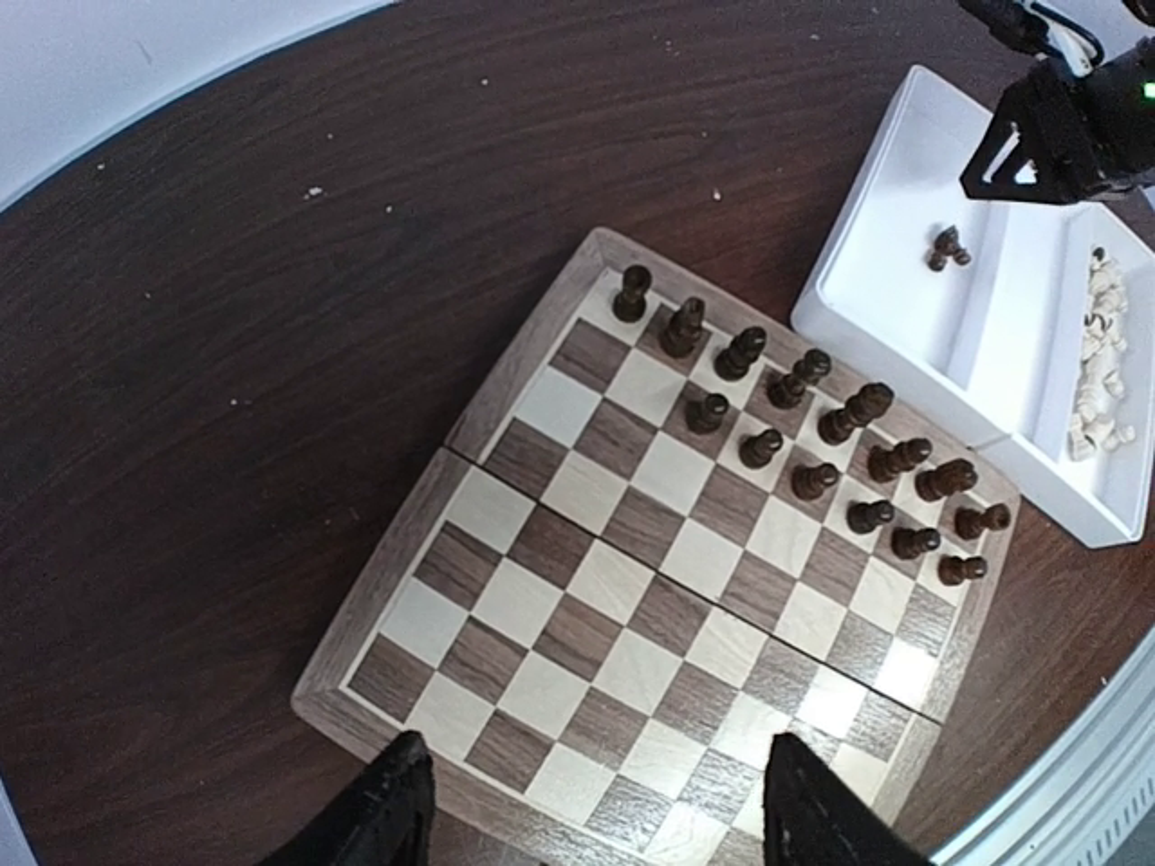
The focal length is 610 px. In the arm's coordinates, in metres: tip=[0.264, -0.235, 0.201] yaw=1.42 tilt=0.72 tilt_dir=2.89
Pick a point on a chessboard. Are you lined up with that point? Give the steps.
Chessboard: pixel (600, 605)
Going straight down, the gripper lands at: (568, 681)
Offset right in the image ≈ 0.013 m
Offset up in the image ≈ 0.034 m
Image right, in the arm's axes = (cos(yaw), sin(yaw)) = (cos(1.42), sin(1.42)) = (0.150, 0.989)
Image up, in the arm's axes = (-sin(yaw), cos(yaw)) = (-0.989, 0.150)
Move = offset right × image right + offset up × image up = 0.013 × (0.150, 0.989) + 0.034 × (-0.989, 0.150) = (-0.032, 0.018) m
New position = tip + move = (0.264, -0.235) + (-0.032, 0.018) = (0.232, -0.217) m
Distance to move = √((-0.032)² + 0.018²) = 0.037 m
Lined up (within 0.02 m)? 0.037 ≥ 0.02, so no
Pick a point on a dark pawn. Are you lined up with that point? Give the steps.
Dark pawn: pixel (636, 280)
Going straight down, the gripper lands at: (568, 681)
Offset right in the image ≈ 0.026 m
Offset up in the image ≈ 0.175 m
Image right, in the arm's axes = (cos(yaw), sin(yaw)) = (cos(1.42), sin(1.42)) = (0.150, 0.989)
Image up, in the arm's axes = (-sin(yaw), cos(yaw)) = (-0.989, 0.150)
Move = offset right × image right + offset up × image up = 0.026 × (0.150, 0.989) + 0.175 × (-0.989, 0.150) = (-0.169, 0.052) m
New position = tip + move = (0.264, -0.235) + (-0.169, 0.052) = (0.095, -0.183) m
Distance to move = √((-0.169)² + 0.052²) = 0.177 m
Lined up (within 0.02 m)? 0.177 ≥ 0.02, so no
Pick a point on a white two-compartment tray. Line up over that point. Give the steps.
White two-compartment tray: pixel (977, 343)
Going straight down, the gripper lands at: (568, 681)
Offset right in the image ≈ 0.247 m
Offset up in the image ≈ 0.180 m
Image right, in the arm's axes = (cos(yaw), sin(yaw)) = (cos(1.42), sin(1.42)) = (0.150, 0.989)
Image up, in the arm's axes = (-sin(yaw), cos(yaw)) = (-0.989, 0.150)
Move = offset right × image right + offset up × image up = 0.247 × (0.150, 0.989) + 0.180 × (-0.989, 0.150) = (-0.141, 0.271) m
New position = tip + move = (0.264, -0.235) + (-0.141, 0.271) = (0.123, 0.036) m
Distance to move = √((-0.141)² + 0.271²) = 0.305 m
Lined up before moving (within 0.02 m)? 0.305 ≥ 0.02, so no
